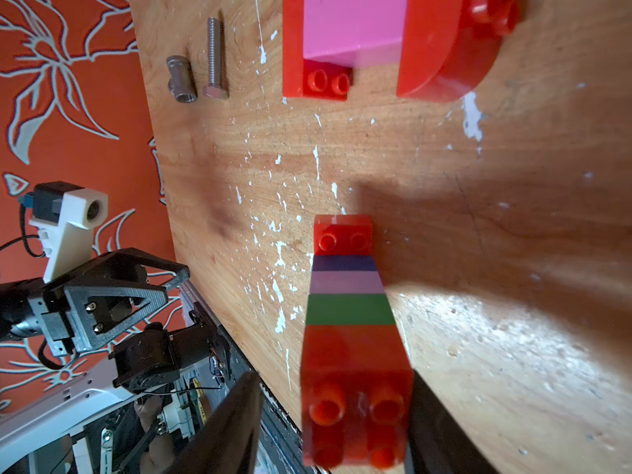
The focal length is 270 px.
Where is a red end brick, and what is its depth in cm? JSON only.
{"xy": [351, 396], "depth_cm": 7.7}
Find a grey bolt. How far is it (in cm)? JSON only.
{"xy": [216, 57], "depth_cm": 26.5}
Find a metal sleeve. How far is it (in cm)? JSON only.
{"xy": [181, 78], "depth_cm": 34.2}
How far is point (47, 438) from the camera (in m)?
0.399
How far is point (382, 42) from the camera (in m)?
0.099
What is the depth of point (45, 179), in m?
0.594
